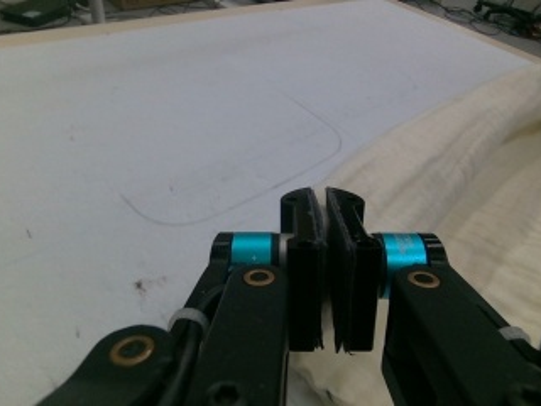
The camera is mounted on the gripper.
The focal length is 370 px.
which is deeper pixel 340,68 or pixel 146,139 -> Pixel 340,68, I'd say.
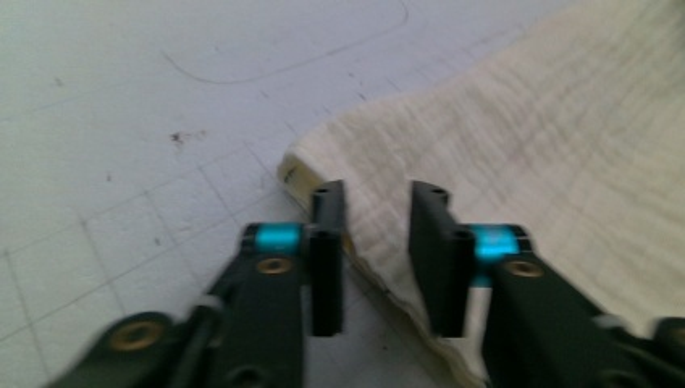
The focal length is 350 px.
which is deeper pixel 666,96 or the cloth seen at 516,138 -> Pixel 666,96, I'd say.
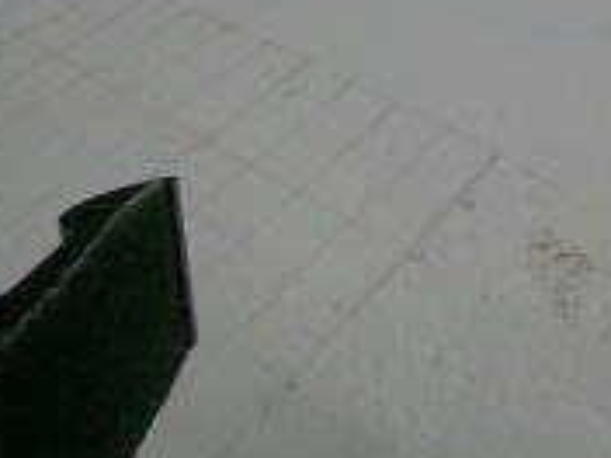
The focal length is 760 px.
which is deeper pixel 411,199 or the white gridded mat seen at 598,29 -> The white gridded mat seen at 598,29, I'd say.
